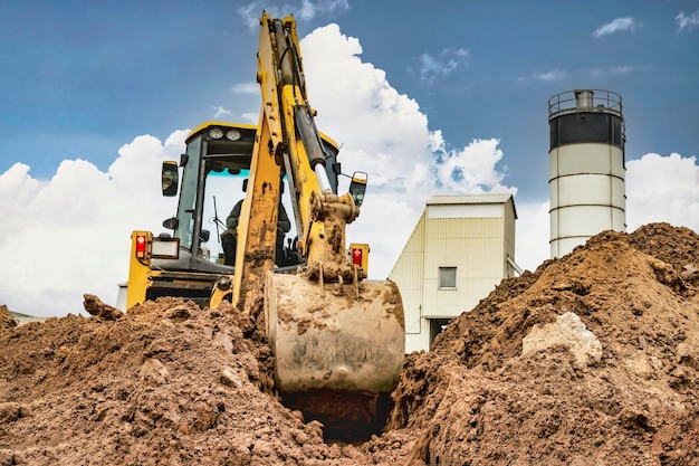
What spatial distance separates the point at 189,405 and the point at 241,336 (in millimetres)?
1095

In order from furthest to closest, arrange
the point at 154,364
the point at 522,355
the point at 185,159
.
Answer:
the point at 185,159
the point at 522,355
the point at 154,364

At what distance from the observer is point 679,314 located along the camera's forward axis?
20.1 ft

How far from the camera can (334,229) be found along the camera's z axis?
17.7 ft

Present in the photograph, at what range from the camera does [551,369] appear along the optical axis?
5.07 m

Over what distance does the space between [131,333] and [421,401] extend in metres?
1.85

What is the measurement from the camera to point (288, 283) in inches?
206

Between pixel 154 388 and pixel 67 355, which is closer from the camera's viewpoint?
pixel 154 388

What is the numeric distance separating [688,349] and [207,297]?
4.19m

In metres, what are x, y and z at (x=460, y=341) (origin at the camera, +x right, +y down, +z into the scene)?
(0.87, 0.84, 6.50)

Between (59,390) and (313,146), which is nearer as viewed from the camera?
(59,390)

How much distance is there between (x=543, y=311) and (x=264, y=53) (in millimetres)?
3404

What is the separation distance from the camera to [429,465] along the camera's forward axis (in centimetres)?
427

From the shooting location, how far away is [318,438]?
15.3ft

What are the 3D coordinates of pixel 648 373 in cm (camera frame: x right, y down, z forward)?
(191, 90, 534)

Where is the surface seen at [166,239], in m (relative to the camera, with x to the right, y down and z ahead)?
(-1.63, 0.06, 7.46)

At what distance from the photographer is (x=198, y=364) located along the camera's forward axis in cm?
472

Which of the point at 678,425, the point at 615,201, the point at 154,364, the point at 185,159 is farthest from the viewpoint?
the point at 615,201

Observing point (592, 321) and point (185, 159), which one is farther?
point (185, 159)

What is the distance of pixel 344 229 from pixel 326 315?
25.8 inches

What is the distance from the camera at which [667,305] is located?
6188 millimetres

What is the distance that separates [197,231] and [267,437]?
162 inches

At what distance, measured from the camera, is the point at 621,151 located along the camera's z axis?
22.8 metres
